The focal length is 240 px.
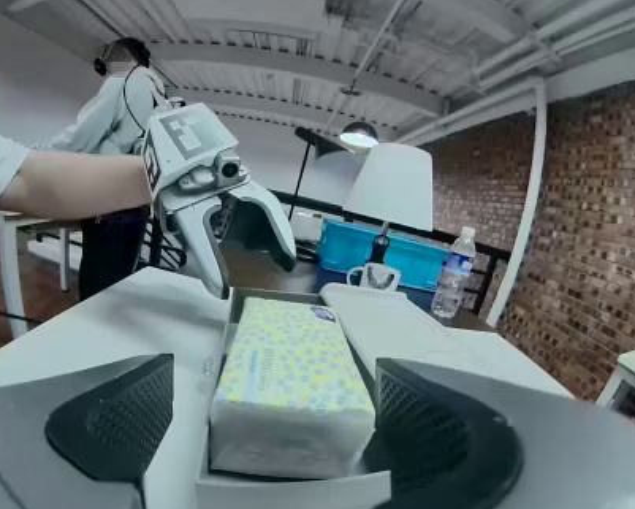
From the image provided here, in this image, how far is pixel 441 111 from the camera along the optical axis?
298.3 centimetres

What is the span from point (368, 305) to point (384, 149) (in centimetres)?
37.1

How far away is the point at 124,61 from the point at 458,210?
10.747 ft

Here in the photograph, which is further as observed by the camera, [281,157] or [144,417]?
[281,157]

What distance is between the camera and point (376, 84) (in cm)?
281.7

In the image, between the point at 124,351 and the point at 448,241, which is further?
the point at 448,241

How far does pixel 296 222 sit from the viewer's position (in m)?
1.026

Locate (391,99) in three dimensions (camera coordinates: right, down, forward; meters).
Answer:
(1.078, -2.060, 2.909)

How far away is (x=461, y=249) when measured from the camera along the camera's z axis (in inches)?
22.18

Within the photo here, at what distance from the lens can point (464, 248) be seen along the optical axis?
561mm

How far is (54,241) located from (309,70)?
3.590 meters

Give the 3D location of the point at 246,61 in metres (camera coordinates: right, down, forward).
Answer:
(-0.841, -2.605, 2.560)

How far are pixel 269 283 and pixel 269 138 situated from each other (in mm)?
4395

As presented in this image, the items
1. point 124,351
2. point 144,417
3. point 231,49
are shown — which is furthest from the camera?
point 231,49

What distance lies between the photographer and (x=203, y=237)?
208 millimetres

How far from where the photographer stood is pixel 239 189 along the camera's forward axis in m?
0.245

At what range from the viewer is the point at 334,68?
2.735 meters

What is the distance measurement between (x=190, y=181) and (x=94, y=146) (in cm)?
83.2

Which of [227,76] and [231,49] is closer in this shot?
[231,49]

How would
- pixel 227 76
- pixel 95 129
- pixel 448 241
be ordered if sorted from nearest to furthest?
pixel 95 129
pixel 448 241
pixel 227 76

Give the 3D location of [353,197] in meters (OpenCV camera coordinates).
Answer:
(0.086, -0.130, 0.548)

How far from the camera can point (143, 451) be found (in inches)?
2.21

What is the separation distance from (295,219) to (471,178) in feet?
8.567
